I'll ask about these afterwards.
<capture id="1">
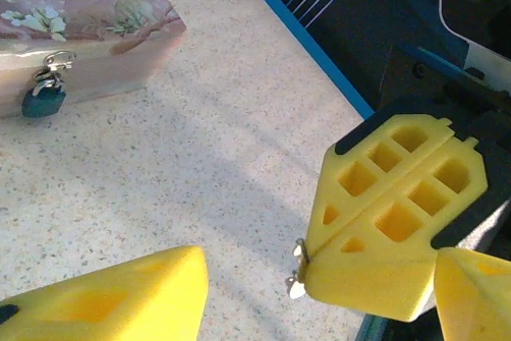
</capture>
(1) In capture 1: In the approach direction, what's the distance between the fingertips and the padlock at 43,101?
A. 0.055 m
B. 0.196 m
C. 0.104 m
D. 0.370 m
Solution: B
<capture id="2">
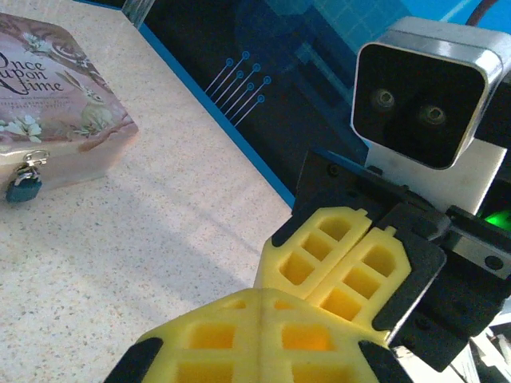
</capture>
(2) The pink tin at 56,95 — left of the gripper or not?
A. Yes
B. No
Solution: A
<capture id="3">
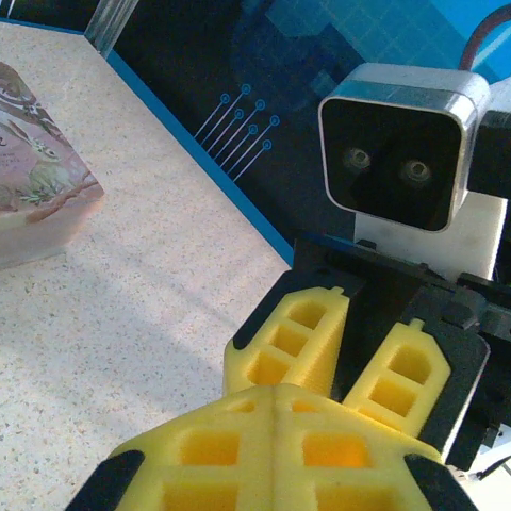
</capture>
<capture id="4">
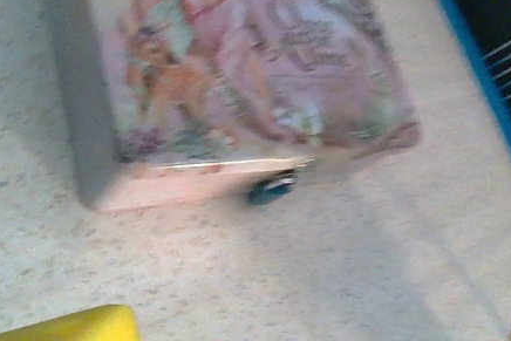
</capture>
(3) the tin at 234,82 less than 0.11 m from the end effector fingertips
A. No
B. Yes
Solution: A
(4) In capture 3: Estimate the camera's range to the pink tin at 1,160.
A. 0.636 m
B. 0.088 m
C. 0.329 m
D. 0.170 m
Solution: C
